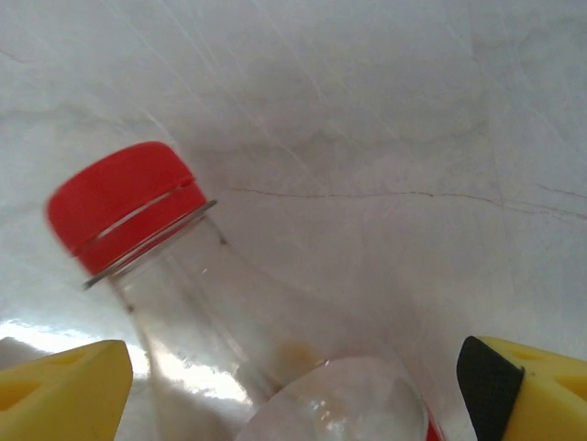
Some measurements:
Next, the distance between the red-capped bottle located at (175, 266) and point (520, 199). (Unit: cm) Answer: 10.9
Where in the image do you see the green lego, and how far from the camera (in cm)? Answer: not visible
